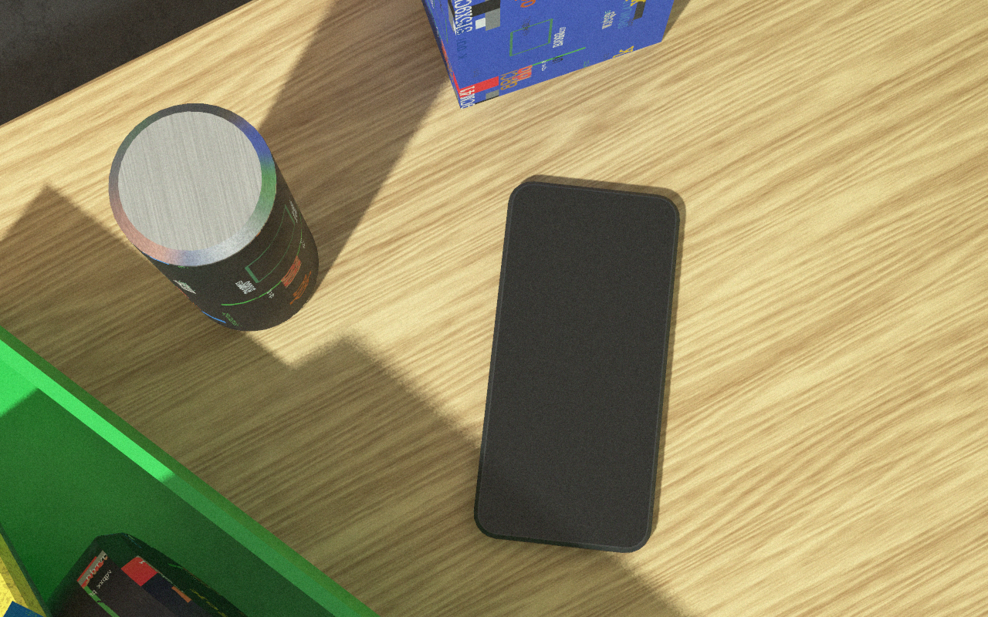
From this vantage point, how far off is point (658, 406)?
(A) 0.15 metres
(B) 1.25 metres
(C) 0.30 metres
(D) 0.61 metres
D
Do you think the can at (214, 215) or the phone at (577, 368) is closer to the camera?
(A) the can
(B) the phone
A
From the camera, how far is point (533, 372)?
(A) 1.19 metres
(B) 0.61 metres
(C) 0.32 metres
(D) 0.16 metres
B
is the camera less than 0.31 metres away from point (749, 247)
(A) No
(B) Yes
A
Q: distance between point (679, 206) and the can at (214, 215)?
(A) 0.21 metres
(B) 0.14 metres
A
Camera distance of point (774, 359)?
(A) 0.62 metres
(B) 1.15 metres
A
